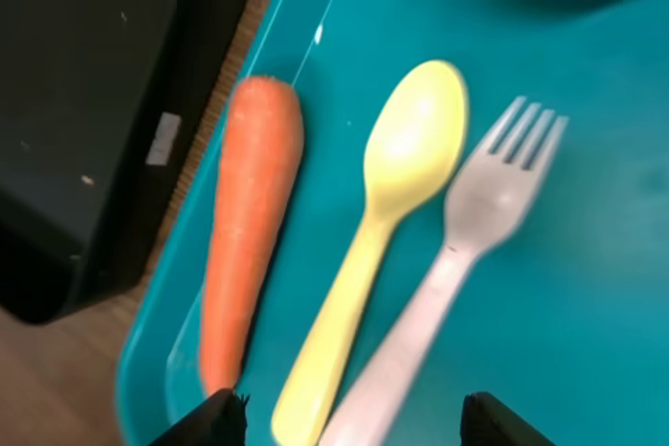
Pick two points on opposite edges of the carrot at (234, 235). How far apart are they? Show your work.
Physical size ≈ 2.4 cm
Edge pixels: (212, 231), (273, 243)
Apparent size = √((273 − 212)² + (243 − 231)²) = 62 px
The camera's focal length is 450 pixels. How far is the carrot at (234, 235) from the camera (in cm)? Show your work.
Depth = focal length × physical size ÷ apparent size = 450 × 2.4 ÷ 62 = 17.4 cm
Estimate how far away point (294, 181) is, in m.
0.186
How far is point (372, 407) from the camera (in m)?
0.173
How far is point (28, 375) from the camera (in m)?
0.246
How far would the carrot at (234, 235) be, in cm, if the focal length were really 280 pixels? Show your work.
Depth = focal length × physical size ÷ apparent size = 280 × 2.4 ÷ 62 = 10.8 cm
